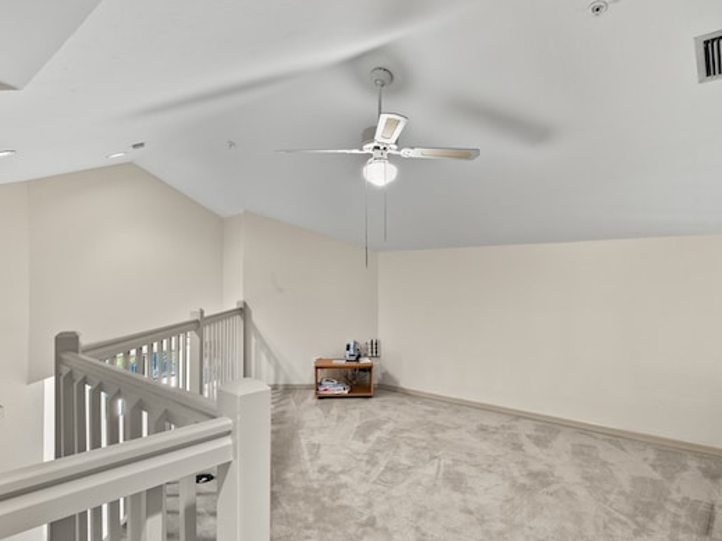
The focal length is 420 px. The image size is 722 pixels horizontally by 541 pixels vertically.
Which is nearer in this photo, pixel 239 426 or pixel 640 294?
pixel 239 426

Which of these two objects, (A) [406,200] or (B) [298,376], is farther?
(B) [298,376]

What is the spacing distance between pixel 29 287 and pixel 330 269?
126 inches

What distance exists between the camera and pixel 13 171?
3.14 meters

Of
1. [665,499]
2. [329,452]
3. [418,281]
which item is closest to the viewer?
[665,499]

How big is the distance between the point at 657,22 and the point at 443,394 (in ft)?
13.2

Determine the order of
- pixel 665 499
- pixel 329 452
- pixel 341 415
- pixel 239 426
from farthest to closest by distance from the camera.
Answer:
pixel 341 415 → pixel 329 452 → pixel 665 499 → pixel 239 426

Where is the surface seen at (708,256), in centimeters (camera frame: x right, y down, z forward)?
(284, -11, 335)

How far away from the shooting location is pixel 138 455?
0.77 meters

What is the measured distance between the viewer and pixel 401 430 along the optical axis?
3.90 m

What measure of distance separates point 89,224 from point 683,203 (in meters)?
5.67

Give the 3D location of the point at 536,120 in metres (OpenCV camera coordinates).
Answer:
(1.04, -0.89, 2.48)

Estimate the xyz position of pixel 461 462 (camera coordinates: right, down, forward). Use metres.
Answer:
(0.78, 1.49, 3.19)

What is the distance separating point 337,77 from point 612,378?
3.51m

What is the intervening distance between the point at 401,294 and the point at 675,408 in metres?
2.97

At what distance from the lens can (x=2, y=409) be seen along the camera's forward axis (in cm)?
371

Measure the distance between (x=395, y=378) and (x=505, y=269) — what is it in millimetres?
2007

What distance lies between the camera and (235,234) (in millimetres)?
5678

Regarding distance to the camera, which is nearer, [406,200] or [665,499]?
[665,499]

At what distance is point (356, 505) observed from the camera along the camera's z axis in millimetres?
2576

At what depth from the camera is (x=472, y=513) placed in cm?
248

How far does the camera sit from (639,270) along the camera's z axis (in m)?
3.66

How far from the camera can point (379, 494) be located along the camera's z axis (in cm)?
271
